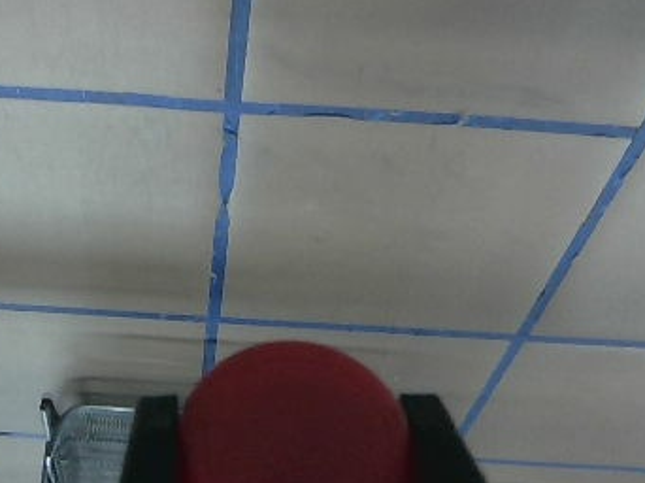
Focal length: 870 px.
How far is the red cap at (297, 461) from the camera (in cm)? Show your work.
True size ≈ 3.4 cm
Edges: (181, 461), (410, 461)
Size in the image = 410 − 181 = 229 px
Depth = focal length × true size / size in the image = 870 × 3.4 / 229 = 12.9 cm
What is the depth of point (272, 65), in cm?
47.9
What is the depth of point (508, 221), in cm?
57.4
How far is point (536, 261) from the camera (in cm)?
60.6
